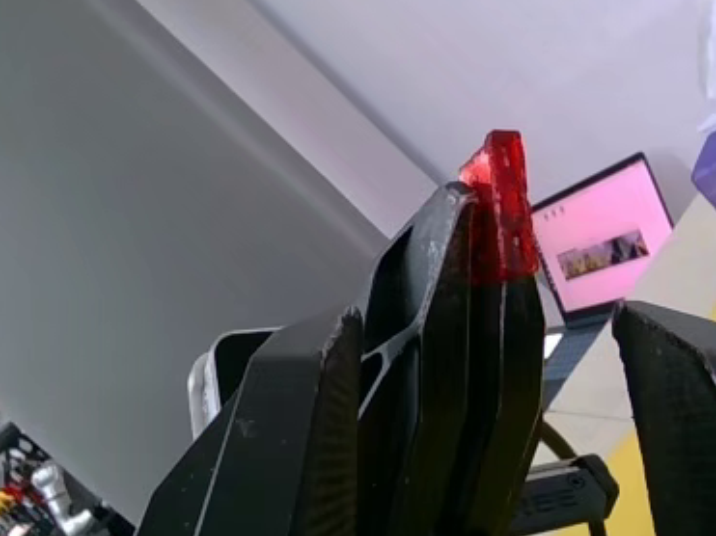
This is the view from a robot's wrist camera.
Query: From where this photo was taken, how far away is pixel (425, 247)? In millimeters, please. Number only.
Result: 104
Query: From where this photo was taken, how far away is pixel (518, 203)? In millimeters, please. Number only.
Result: 97
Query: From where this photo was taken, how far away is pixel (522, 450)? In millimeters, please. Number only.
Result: 105
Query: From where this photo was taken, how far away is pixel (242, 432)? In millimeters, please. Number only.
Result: 69
